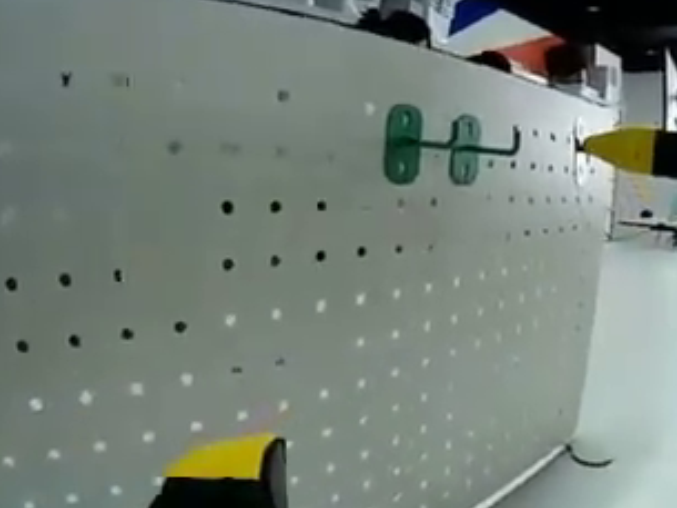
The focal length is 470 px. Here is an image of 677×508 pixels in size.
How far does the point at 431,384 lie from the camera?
0.305 metres

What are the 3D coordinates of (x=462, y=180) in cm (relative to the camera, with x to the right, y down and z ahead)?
(7.8, -4.6, 28.7)

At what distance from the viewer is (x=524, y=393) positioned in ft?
1.239

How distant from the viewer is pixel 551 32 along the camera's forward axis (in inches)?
161.75

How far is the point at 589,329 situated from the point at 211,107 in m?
0.417

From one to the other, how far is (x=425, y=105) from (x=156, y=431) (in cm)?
22.6

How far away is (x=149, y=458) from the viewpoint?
20.4 centimetres

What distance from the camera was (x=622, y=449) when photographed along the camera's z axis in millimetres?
427

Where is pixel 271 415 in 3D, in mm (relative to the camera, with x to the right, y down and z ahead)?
(-39, 85, 240)

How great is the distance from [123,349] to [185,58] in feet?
0.409

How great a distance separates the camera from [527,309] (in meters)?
0.354

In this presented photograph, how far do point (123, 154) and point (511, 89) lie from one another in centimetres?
25.3

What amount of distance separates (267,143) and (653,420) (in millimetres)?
559

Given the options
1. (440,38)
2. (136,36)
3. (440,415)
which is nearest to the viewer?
(136,36)

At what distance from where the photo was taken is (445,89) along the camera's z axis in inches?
10.38

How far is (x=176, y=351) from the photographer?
0.677 feet

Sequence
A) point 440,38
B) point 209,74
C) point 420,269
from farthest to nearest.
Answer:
point 440,38 → point 420,269 → point 209,74

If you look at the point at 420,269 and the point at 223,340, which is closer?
the point at 223,340

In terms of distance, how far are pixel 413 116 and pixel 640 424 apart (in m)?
0.485

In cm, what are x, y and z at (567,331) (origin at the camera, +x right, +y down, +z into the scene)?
(21.2, 7.7, 40.2)

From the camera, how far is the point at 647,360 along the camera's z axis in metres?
0.640

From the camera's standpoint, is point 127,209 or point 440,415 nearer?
point 127,209

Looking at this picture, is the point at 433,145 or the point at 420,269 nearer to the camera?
the point at 433,145
